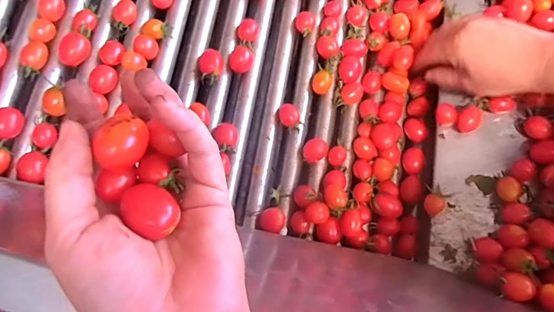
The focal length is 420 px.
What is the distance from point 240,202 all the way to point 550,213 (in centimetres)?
30.2

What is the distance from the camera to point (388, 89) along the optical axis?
1.620 ft

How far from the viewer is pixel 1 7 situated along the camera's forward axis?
1.318 ft

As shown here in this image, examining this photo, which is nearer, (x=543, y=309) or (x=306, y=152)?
(x=543, y=309)

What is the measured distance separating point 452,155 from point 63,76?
406 millimetres

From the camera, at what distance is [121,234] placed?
7.33 inches

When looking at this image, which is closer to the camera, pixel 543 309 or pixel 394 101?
pixel 543 309

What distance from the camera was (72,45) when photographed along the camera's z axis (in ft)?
1.317

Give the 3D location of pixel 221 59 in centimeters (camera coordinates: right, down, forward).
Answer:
(-5.9, -10.3, 44.5)

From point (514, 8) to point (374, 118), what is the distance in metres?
0.193

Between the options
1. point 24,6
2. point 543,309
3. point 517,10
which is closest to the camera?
point 543,309

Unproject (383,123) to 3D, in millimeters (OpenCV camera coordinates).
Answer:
(120, -36, 470)

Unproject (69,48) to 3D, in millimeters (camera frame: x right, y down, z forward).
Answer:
(-200, -104, 401)

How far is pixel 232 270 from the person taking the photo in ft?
0.632

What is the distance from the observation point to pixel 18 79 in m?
0.394

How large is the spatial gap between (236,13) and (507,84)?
11.58 inches

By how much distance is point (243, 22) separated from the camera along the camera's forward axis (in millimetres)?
472

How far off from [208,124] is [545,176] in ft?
1.113

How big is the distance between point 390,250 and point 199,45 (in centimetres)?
30.6

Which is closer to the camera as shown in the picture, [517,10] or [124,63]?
[124,63]

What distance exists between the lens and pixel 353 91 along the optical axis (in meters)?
0.485

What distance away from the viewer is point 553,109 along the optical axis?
434 mm

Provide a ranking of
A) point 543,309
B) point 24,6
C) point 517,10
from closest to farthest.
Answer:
point 543,309 → point 24,6 → point 517,10
